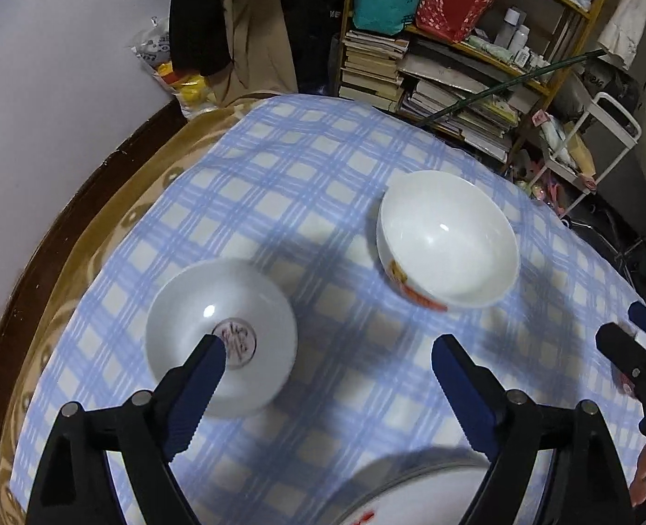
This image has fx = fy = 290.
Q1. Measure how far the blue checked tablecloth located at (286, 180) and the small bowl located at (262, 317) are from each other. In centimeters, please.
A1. approximately 15.1 cm

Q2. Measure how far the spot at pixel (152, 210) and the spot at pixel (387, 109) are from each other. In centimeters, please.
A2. approximately 84.1 cm

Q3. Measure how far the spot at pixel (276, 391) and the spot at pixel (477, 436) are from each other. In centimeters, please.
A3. approximately 13.1 cm

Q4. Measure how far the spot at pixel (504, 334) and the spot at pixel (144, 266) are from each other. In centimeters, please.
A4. approximately 36.7 cm

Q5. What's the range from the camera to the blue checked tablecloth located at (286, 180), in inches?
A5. approximately 11.6 in

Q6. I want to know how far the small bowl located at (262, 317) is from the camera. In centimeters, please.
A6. approximately 21.8 cm

